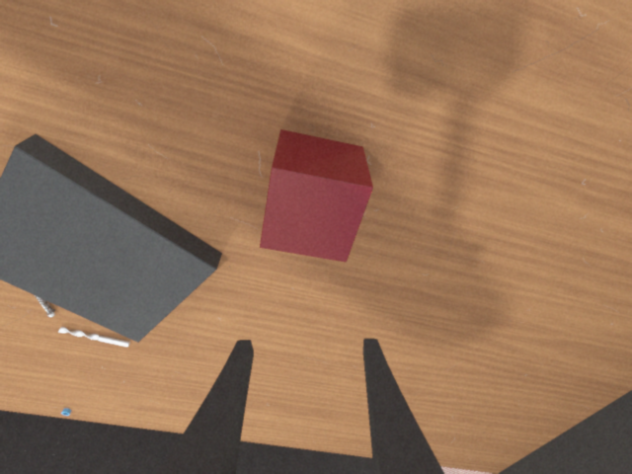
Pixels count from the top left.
Of the two, the cube located at (x=315, y=197) and the surface at (x=419, y=209), which is closest to the camera?

The cube located at (x=315, y=197) sits closer.

Find the distance between the surface at (x=122, y=331) and the camera.

Its depth is about 12.9 inches.

How far is the nut located at (x=66, y=412) located from the bolt located at (x=46, y=306)?

approx 8.6 inches

Depth to the surface at (x=564, y=30), please.

I'd say 7.7 inches.

If you stretched a string from the surface at (x=419, y=209) straight to the box located at (x=93, y=243), how long would it be?

Straight line: 9.8 inches.

Which of the bolt located at (x=46, y=306) and the nut located at (x=66, y=412) is at the front, depth-wise?

The bolt, by the look of it.

How far off is the box located at (x=93, y=243) from whoever took this picture?

Estimated at 10.4 inches.

